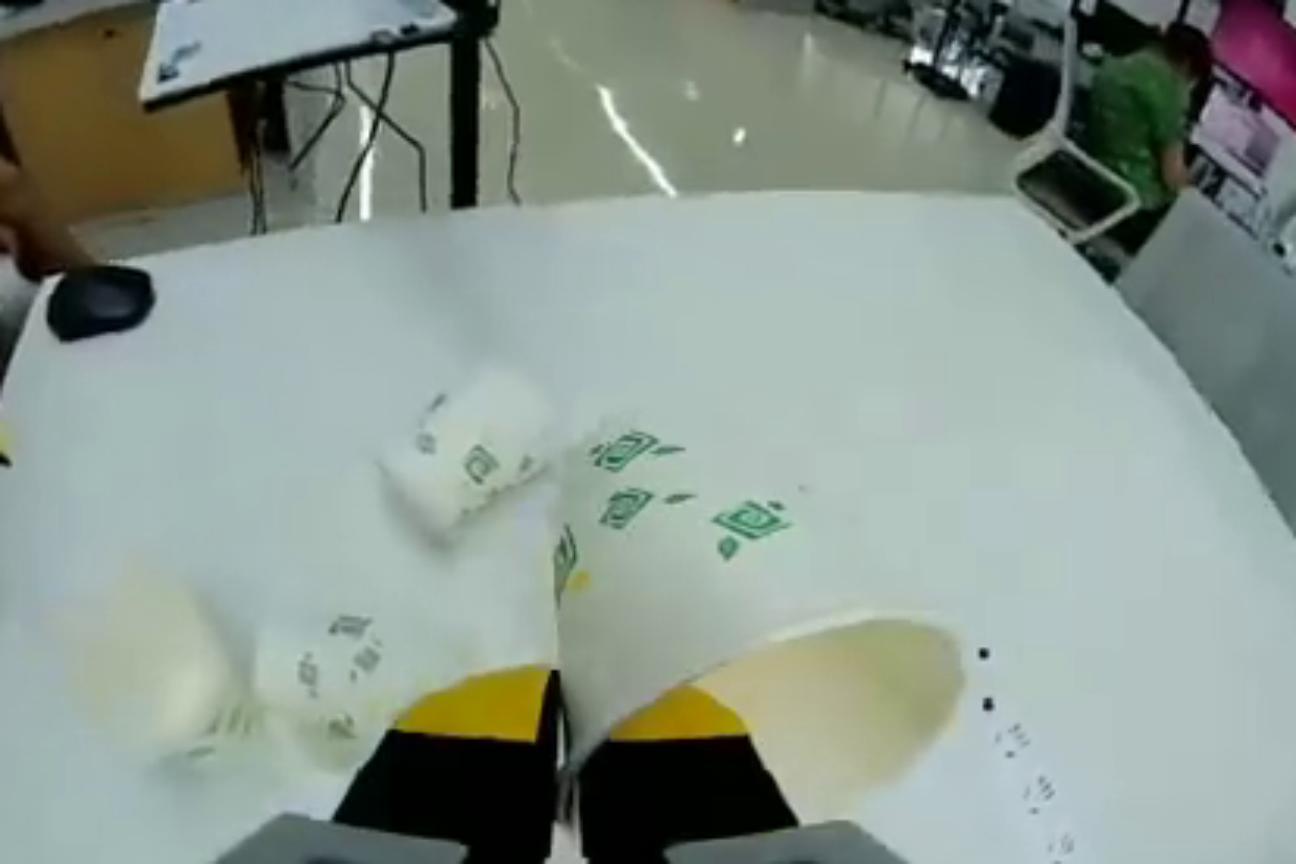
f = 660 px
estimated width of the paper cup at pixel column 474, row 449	5.7 cm.
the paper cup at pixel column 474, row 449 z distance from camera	32.0 cm.
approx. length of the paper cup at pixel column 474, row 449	8.6 cm.
